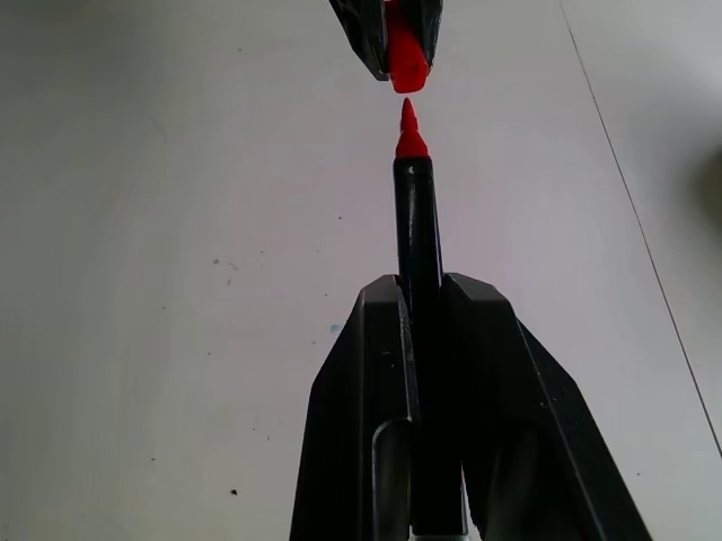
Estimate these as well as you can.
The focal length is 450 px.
Q1. Give the depth of the cap at <405, 55> relative to the camera.
[A] 10.9 cm
[B] 6.9 cm
[C] 17.1 cm
A1. A

Q2. I need the actual distance from the cap at <405, 55> to the point at <529, 374>, not the on-screen one.
[A] 5.4 cm
[B] 8.3 cm
A2. B

Q3. For this photo, is the point at <210, 348> or the point at <538, 344> closer to the camera?
[A] the point at <210, 348>
[B] the point at <538, 344>
A3. B

Q4. Who's closer to the camera, the slim black marker at <419, 249> or the point at <588, 136>?
[A] the point at <588, 136>
[B] the slim black marker at <419, 249>
A4. B

Q5. How far is the point at <649, 290> from me, looking through this camera?
[A] 26.9 cm
[B] 45.1 cm
A5. A

